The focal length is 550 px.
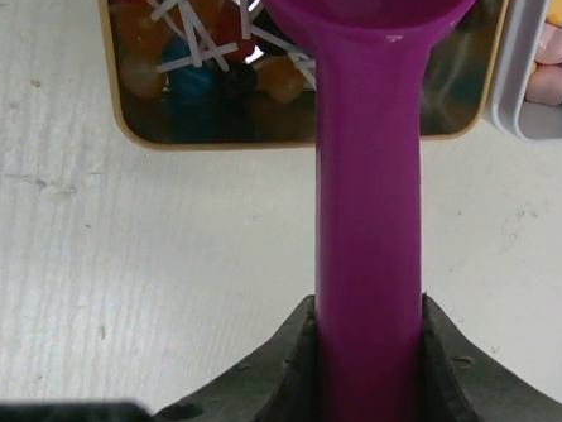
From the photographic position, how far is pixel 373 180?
115 millimetres

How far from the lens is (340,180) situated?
116 mm

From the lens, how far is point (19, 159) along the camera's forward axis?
20.3cm

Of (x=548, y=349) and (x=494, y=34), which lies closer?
(x=494, y=34)

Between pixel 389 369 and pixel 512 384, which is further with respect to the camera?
pixel 389 369

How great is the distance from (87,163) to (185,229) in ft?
0.14

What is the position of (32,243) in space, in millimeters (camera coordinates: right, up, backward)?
(-90, -12, -219)

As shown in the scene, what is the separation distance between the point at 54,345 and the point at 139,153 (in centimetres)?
9.6

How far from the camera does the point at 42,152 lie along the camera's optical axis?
0.667 ft

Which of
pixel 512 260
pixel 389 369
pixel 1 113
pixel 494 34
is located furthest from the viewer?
pixel 512 260

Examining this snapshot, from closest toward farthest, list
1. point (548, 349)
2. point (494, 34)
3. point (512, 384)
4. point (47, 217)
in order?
1. point (512, 384)
2. point (494, 34)
3. point (47, 217)
4. point (548, 349)

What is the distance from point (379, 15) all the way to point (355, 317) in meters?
0.06

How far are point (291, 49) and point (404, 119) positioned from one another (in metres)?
0.08

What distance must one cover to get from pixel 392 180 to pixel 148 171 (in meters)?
0.12

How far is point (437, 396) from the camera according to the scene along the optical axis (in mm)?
83

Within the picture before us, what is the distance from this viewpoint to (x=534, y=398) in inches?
2.93

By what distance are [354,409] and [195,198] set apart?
13.5 cm

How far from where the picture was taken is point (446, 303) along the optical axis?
0.967 feet

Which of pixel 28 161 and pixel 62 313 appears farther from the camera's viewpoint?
pixel 62 313

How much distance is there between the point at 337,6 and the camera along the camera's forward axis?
4.45 inches

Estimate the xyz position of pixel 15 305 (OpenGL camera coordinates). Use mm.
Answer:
(-102, -37, -231)

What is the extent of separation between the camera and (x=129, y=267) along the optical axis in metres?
0.23

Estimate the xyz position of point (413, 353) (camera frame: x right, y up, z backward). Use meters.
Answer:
(0.028, -0.030, -0.110)
